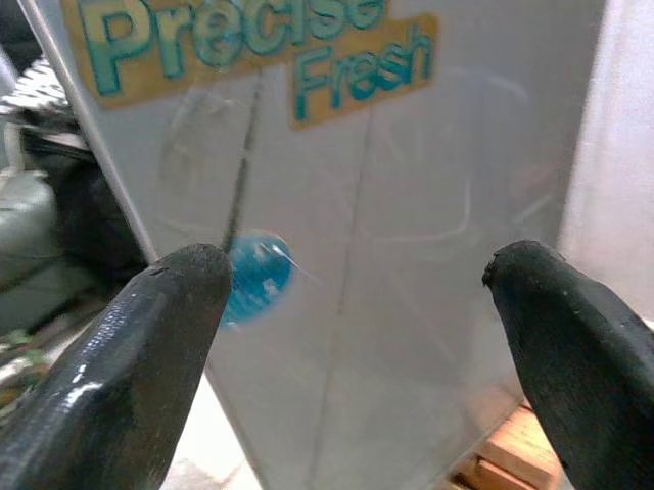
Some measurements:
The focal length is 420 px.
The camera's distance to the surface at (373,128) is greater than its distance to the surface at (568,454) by 172 millimeters.
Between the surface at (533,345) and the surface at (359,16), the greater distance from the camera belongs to the surface at (359,16).
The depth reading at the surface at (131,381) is 60 millimeters.
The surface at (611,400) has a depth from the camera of 62 millimeters.
